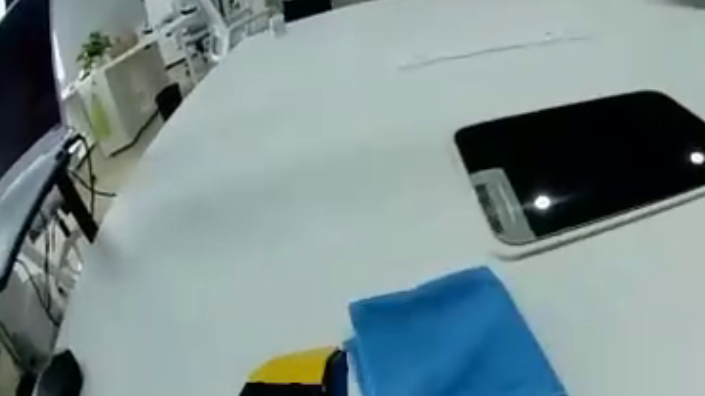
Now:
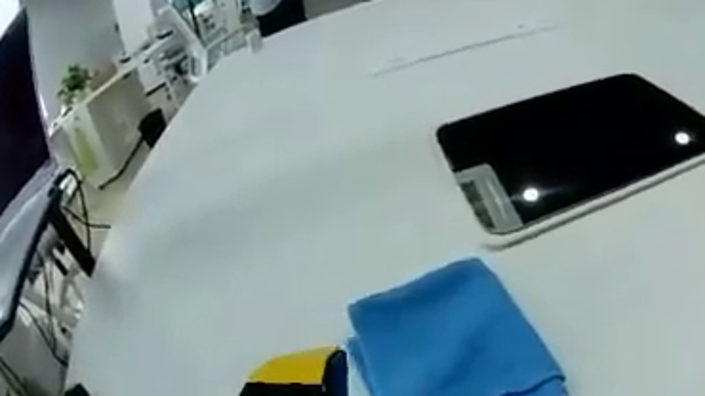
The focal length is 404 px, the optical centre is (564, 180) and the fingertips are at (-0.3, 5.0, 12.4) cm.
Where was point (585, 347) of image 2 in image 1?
[590, 368]
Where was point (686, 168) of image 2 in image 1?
out of view
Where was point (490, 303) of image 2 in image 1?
[497, 315]
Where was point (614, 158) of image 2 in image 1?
[632, 174]
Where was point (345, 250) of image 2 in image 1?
[353, 246]
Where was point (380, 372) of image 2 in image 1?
[376, 376]
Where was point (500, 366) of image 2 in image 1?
[501, 382]
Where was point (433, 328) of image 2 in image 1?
[436, 336]
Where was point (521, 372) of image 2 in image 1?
[523, 390]
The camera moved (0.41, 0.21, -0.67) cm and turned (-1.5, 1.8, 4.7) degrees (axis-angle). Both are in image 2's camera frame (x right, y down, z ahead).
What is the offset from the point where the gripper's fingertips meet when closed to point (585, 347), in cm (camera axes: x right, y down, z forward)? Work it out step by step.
Match in image 1: (590, 368)
Lens distortion: too large to triangulate
Depth by eye ≈ 19.8 cm
Right of the camera ≈ 1.1 cm
Down from the camera ≈ 8.7 cm
Offset = (right, down, depth) − fingertips = (1.1, 8.7, 19.8) − (-0.3, 5.0, 12.4) = (1.4, 3.7, 7.4) cm
Between the fingers? no
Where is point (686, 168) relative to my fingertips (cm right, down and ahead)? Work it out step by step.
Match in image 1: out of view, so can't triangulate
Depth by eye ≈ 30.7 cm
Right of the camera ≈ 9.6 cm
Down from the camera ≈ -0.9 cm
Offset = (right, down, depth) − fingertips = (9.6, -0.9, 30.7) − (-0.3, 5.0, 12.4) = (9.9, -5.9, 18.3) cm
Between the fingers? no
